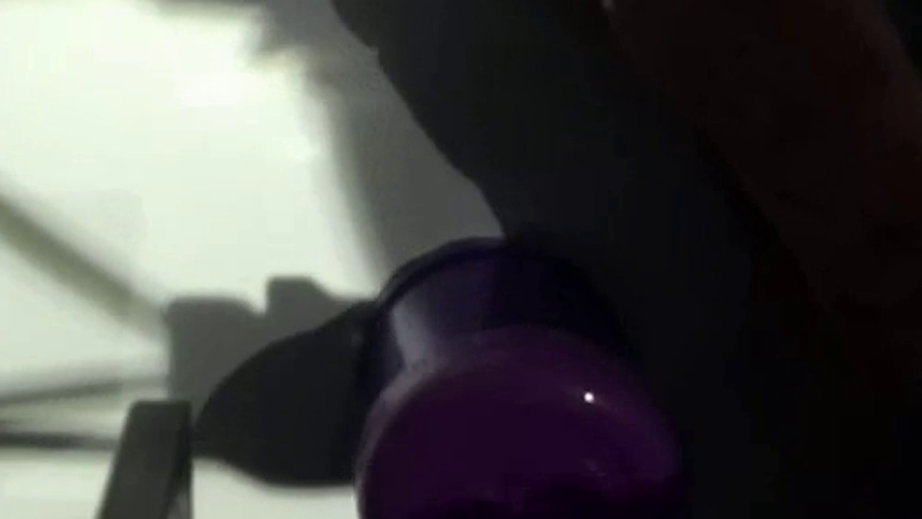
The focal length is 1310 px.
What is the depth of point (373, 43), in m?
0.219
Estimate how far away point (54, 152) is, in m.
0.228
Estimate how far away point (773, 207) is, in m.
0.177
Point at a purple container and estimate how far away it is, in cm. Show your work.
Pixel: (519, 466)
Opposite edges: (361, 517), (638, 378)
Span in the image = √((638 - 361)² + (517 - 378)²) = 310 px
Actual span ≈ 4.2 cm
Depth = focal length · actual span / span in the image = 1310 · 4.2 / 310 = 17.7 cm
